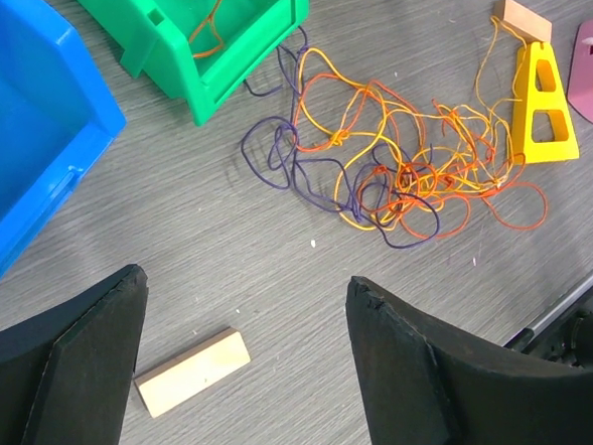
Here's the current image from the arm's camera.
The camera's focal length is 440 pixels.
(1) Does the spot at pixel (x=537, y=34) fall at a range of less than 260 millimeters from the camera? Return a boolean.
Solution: False
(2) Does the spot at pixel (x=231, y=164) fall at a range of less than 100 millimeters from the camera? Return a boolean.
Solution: False
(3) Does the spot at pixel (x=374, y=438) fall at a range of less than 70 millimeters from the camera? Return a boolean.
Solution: False
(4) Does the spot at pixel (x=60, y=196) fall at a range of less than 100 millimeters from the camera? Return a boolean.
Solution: False
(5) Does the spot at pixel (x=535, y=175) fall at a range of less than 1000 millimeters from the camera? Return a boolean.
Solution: True
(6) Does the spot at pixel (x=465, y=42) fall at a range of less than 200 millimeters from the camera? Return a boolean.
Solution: False
